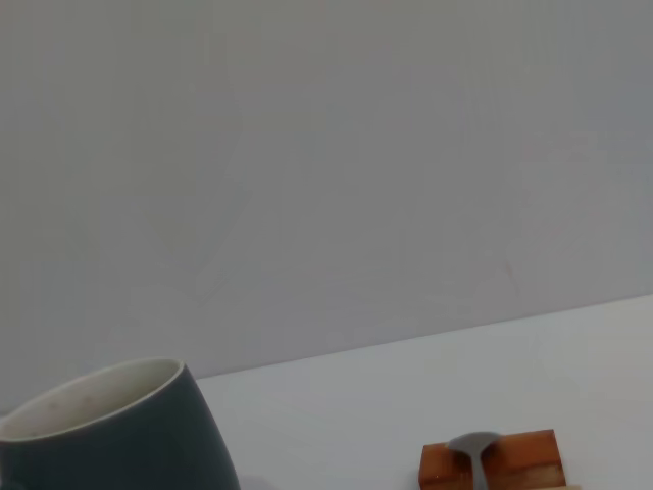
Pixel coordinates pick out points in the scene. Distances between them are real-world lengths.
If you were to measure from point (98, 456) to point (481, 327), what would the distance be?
33.6 centimetres

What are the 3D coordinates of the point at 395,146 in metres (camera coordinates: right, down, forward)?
(0.047, -0.076, 0.470)

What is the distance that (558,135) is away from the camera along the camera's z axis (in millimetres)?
455

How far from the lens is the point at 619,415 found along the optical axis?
0.317 meters

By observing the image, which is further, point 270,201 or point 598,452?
point 270,201

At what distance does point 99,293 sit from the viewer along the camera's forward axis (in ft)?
1.756

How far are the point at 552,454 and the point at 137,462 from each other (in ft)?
0.564

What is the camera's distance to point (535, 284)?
0.486 m

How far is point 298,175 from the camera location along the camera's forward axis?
48.5 centimetres

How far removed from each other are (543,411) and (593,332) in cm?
11.7

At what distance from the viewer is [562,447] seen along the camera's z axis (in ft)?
0.988

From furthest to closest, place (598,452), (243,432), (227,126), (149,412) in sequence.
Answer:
(227,126)
(243,432)
(598,452)
(149,412)

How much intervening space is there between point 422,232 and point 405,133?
78 mm

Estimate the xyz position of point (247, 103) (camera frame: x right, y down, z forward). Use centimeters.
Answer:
(-6.6, -10.9, 47.3)

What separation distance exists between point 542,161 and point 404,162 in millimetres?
101

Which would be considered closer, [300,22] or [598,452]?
[598,452]

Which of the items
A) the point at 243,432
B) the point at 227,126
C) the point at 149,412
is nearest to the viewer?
the point at 149,412

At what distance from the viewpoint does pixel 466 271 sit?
49.0 cm

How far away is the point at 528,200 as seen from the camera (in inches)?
18.53

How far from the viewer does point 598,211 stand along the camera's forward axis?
0.467m

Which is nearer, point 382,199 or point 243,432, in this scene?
point 243,432

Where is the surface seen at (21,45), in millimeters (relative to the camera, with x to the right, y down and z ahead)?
(-240, -155, 480)

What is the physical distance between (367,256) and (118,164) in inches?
8.39
